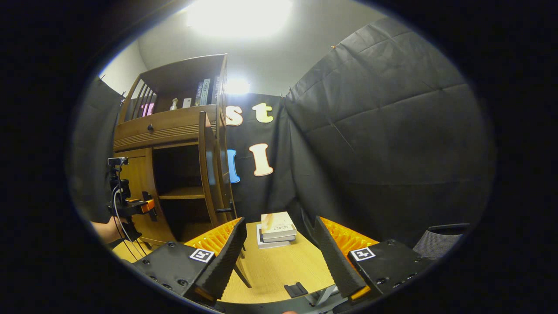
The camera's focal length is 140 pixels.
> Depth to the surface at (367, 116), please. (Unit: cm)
Its depth is about 52 centimeters.
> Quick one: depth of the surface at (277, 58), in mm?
Close to 1349 millimeters.
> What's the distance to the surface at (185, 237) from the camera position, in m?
Roughly 0.48 meters.
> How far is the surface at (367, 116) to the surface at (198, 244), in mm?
approx 703 millimeters
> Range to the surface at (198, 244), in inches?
It's roughly 3 inches from the lens.
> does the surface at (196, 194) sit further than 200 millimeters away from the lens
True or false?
true
